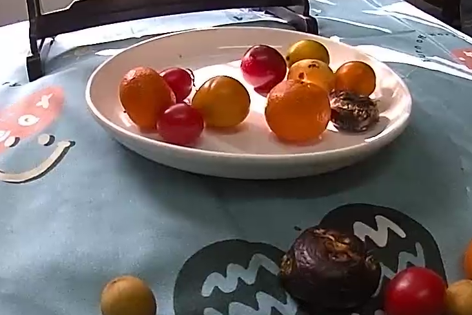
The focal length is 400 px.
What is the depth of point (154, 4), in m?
0.45
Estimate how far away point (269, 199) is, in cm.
23.3
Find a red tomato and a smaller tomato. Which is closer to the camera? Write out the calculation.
Red tomato: at (413, 297), depth ≈ 16.3 cm
Smaller tomato: at (180, 125), depth ≈ 25.1 cm
Compare the depths: 16.3 < 25.1
Answer: red tomato
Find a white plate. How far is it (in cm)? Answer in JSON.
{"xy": [277, 160], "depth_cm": 20.6}
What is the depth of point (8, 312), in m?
0.17
